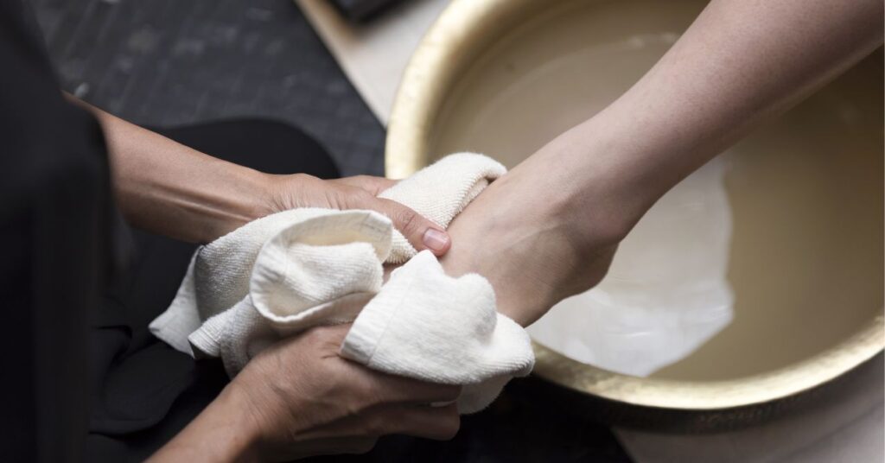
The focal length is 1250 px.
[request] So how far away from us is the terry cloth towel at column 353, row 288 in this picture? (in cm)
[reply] 108.2 centimetres
